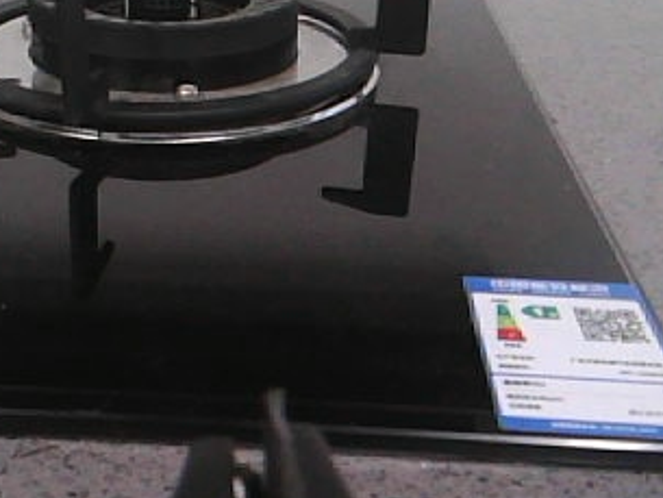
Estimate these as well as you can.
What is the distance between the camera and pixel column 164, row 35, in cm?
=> Looks like 38.4 cm.
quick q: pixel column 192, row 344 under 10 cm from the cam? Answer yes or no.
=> No.
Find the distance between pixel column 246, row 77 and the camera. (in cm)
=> Close to 40.4 cm.
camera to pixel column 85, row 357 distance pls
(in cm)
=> Roughly 25.2 cm from the viewpoint.
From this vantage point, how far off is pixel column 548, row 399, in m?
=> It's 0.250 m away.
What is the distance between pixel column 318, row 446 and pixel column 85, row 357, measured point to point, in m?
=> I'd say 0.154 m.
